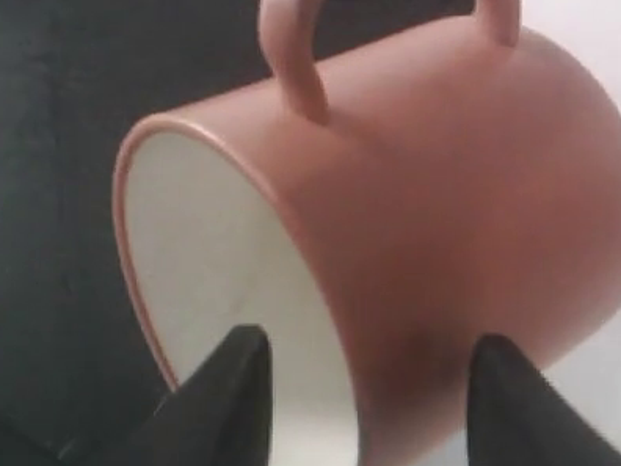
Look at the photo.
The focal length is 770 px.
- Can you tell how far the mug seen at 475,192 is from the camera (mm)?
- Close to 131 mm.
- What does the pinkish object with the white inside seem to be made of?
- Glazed ceramic
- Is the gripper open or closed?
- Open
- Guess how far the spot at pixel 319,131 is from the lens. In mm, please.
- The spot at pixel 319,131 sits about 130 mm away.
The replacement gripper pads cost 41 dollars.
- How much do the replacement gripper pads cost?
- 41 dollars
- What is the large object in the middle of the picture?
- A mug
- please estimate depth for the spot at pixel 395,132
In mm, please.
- It's roughly 131 mm from the lens.
